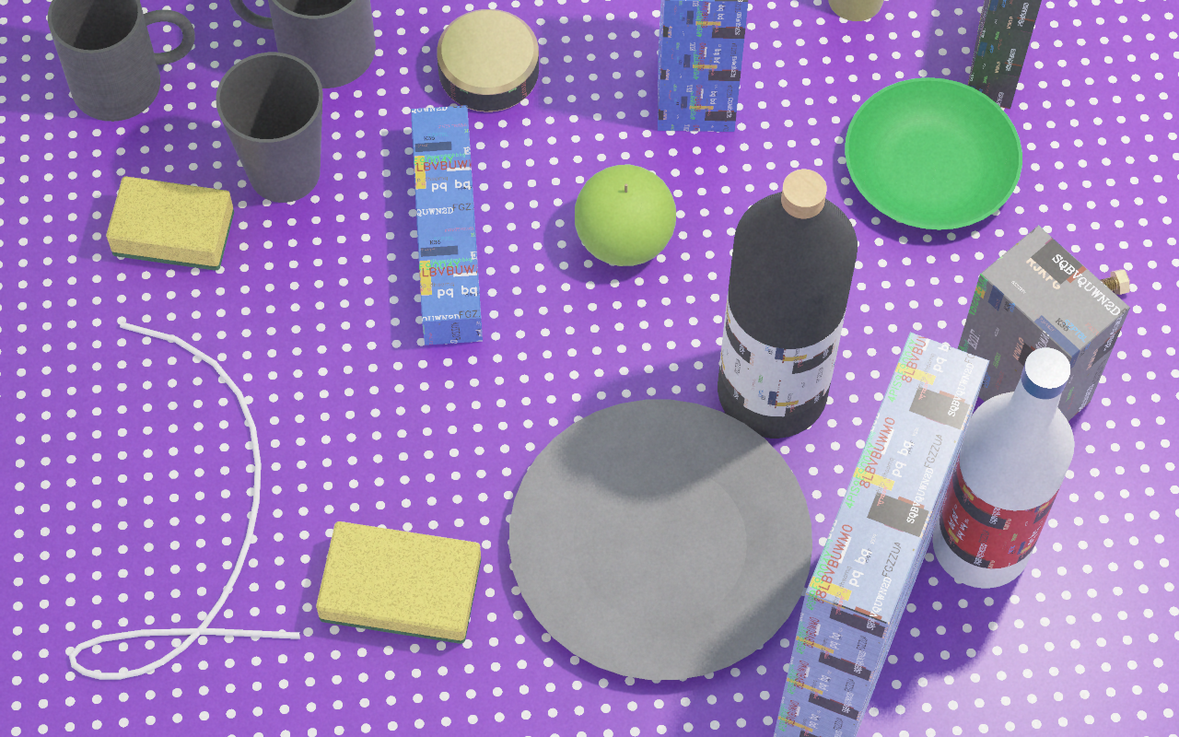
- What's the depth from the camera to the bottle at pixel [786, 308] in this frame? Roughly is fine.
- 6 feet
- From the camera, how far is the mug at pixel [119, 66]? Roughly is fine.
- 7 feet
